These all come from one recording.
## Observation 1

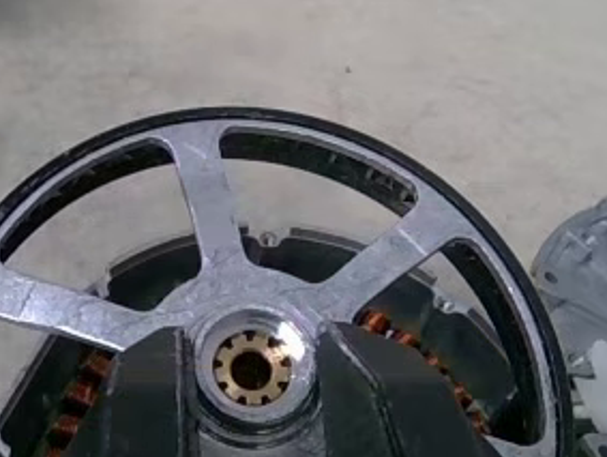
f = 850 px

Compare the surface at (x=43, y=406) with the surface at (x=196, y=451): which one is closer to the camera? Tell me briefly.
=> The nearer one is the surface at (x=196, y=451).
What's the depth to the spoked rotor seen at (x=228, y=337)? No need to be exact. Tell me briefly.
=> I'd estimate 100 mm.
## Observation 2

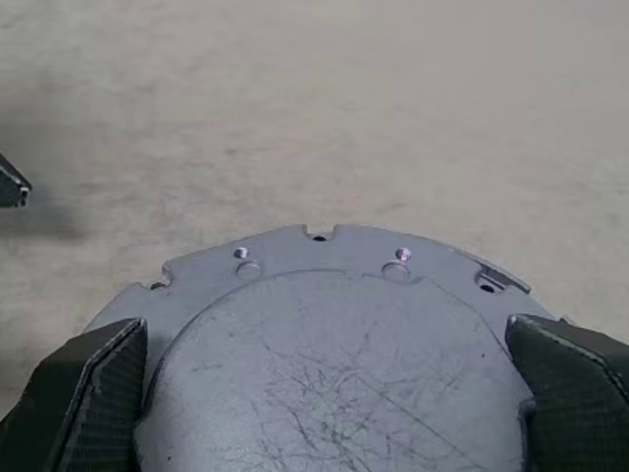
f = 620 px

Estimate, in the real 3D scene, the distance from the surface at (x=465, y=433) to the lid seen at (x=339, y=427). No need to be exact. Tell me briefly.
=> It's about 18 mm.
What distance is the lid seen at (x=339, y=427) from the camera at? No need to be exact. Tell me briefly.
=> Roughly 88 mm.
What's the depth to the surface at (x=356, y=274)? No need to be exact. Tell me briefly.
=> About 110 mm.
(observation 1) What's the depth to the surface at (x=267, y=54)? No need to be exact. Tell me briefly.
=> Roughly 220 mm from the viewpoint.
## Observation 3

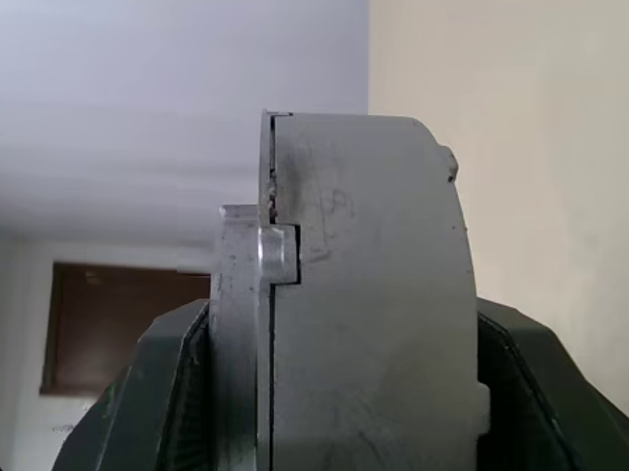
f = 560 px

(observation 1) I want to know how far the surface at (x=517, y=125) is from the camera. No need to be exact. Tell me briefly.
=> Its depth is about 217 mm.
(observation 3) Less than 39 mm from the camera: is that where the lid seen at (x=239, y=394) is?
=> No.
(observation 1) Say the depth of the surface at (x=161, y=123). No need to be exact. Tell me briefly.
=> 112 mm, roughly.
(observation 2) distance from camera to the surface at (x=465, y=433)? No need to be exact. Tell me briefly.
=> Maybe 89 mm.
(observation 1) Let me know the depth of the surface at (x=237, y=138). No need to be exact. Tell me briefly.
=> Roughly 115 mm from the viewpoint.
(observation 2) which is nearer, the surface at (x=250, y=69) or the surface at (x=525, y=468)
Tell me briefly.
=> The surface at (x=525, y=468) is nearer.
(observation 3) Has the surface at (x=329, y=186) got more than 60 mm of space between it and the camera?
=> Yes.
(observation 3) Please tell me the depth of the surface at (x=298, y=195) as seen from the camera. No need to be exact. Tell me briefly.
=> It's about 79 mm away.
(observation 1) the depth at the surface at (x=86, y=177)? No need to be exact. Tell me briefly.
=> The surface at (x=86, y=177) sits about 110 mm away.
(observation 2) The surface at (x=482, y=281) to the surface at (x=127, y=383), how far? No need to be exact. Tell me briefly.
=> Looks like 65 mm.
